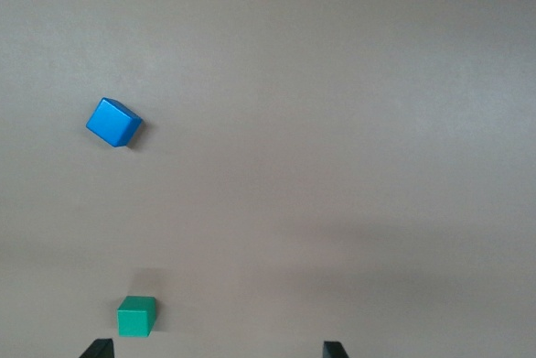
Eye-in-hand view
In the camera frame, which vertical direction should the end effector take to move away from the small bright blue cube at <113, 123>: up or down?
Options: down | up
down

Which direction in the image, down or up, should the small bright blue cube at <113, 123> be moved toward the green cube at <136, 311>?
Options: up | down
down

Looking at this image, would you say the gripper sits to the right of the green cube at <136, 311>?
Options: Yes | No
Yes

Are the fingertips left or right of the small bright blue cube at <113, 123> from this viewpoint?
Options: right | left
right

